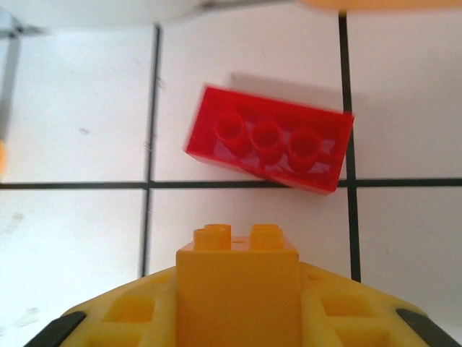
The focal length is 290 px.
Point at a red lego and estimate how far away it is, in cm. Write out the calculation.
Pixel: (284, 142)
Edges: (195, 119), (344, 155)
Size in the image = √((344 - 195)² + (155 - 119)²) = 153 px
Real size ≈ 6.3 cm
Depth = focal length · real size / size in the image = 290 · 6.3 / 153 = 11.9 cm
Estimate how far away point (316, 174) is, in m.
0.11
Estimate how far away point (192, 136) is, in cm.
12.3
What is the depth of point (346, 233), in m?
0.13
